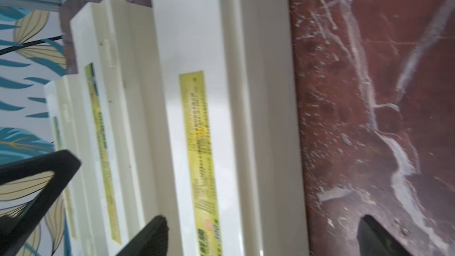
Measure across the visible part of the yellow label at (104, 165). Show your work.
Physical span ≈ 20.9 cm
Edges: (89, 64), (117, 242)
Apparent span = √((117 - 89)² + (242 - 64)²) = 180 px
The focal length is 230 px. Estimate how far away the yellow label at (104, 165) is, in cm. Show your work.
Depth = focal length × physical span / apparent span = 230 × 20.9 / 180 = 26.7 cm
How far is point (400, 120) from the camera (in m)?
0.167
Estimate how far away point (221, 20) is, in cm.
14.4
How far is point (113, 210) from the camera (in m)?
0.282
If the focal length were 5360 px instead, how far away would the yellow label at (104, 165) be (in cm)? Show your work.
Depth = focal length × physical span / apparent span = 5360 × 20.9 / 180 = 622.4 cm
